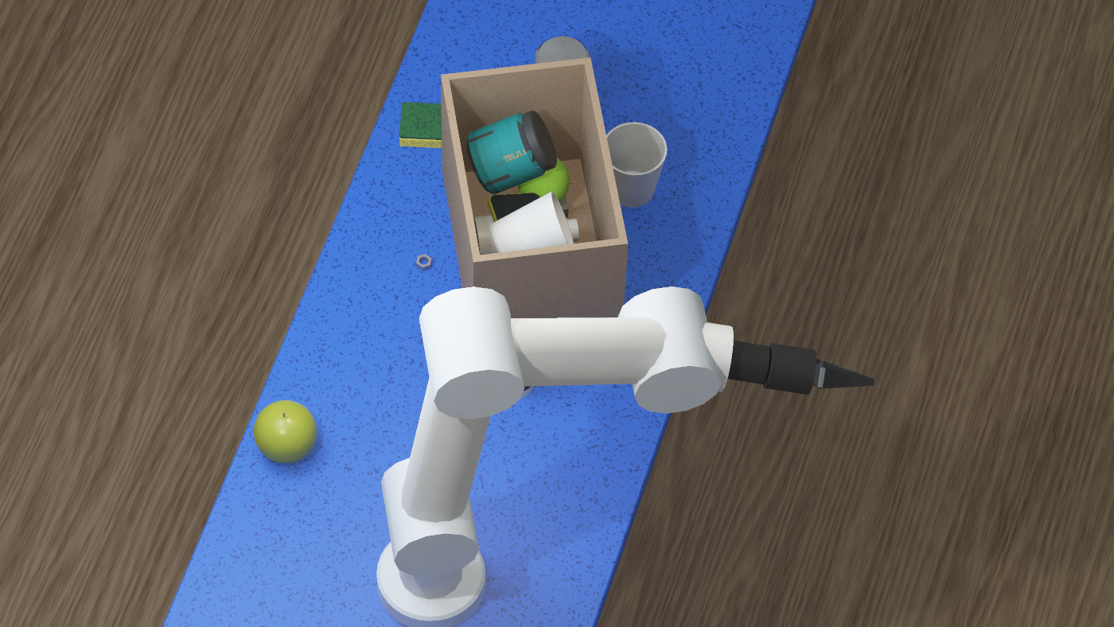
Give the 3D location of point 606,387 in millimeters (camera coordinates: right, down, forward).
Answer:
(66, 97, 4832)

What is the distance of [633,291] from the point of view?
16.124 ft

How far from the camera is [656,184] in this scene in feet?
16.320

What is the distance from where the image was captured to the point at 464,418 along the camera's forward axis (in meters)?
4.260

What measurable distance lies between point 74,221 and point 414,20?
668 mm

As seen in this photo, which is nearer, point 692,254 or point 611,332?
point 611,332

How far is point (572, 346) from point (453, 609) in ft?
1.659

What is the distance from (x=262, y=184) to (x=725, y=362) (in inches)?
64.96

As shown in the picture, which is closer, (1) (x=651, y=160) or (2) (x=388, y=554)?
(2) (x=388, y=554)

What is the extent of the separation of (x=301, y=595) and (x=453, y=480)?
377 mm

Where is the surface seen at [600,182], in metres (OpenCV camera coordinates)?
(0.057, -0.172, 4.829)

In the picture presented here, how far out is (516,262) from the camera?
15.377ft

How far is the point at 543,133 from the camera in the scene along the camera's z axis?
4.875 metres

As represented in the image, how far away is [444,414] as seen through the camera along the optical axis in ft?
13.989

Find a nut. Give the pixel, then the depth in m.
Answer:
[423, 266], 4.918 m

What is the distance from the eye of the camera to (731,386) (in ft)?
18.578

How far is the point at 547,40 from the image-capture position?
5002 mm

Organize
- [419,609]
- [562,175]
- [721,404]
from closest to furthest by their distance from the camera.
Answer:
[419,609]
[562,175]
[721,404]
